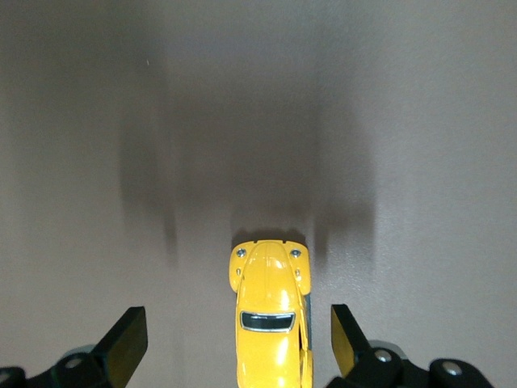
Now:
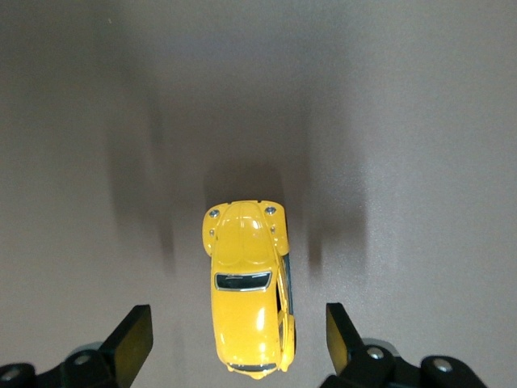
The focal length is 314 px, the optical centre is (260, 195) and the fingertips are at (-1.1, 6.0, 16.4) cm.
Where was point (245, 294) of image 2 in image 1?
[269, 335]
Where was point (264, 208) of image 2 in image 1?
[289, 251]
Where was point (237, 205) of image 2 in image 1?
[263, 245]
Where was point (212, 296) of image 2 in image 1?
[237, 333]
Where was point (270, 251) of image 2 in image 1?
[293, 293]
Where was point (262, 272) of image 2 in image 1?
[286, 313]
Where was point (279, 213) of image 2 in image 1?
[304, 256]
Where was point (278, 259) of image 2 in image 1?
[301, 299]
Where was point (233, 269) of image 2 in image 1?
[258, 308]
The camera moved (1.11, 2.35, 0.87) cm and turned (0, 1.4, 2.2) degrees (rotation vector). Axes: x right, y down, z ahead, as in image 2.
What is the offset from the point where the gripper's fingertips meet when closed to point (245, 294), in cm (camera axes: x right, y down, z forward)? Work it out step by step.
Same point in image 1: (269, 335)
Lens distortion: small
Without the rotation = (269, 335) rotated by (0, -1.4, -2.2) degrees = (267, 335)
Disparity in y = 335 - 294 = 41 px
Pixels from centre = 335 - 195 = 140 px
Depth = (focal length * move down - pixels from centre * move ahead) / disparity = (314 * 2.35 - 140 * 0.87) / 41 = (737.9 - 121.8) / 41 = 616.1 / 41 = 15.0 cm
Right of the camera = (x - centre x) * depth / focal length = (245 - 260) * 15.0 / 314 = -0.7 cm
Down from the camera = (y - centre y) * depth / focal length = (294 - 195) * 15.0 / 314 = 4.7 cm
Offset = (right, down, depth) - fingertips = (-0.7, 4.7, 15.0) - (-1.1, 6.0, 16.4) = (0.4, -1.3, -1.4) cm
Between the fingers? maybe
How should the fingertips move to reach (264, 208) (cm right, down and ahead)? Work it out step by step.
Same point in image 1: (289, 251)
Lens distortion: small
Without the rotation = (289, 251) rotated by (0, -1.4, -2.2) degrees = (283, 250)
Disparity in y = 250 - 208 = 42 px
Pixels from centre = 250 - 195 = 55 px
Depth = (focal length * move down - pixels from centre * move ahead) / disparity = (314 * 2.35 - 55 * 0.87) / 42 = (737.9 - 47.85) / 42 = 690.05 / 42 = 16.4 cm
Right of the camera = (x - centre x) * depth / focal length = (264 - 260) * 16.4 / 314 = 0.2 cm
Down from the camera = (y - centre y) * depth / focal length = (208 - 195) * 16.4 / 314 = 0.7 cm
Offset = (right, down, depth) - fingertips = (0.2, 0.7, 16.4) - (-1.1, 6.0, 16.4) = (1.3, -5.3, 0.0) cm
Between the fingers? no
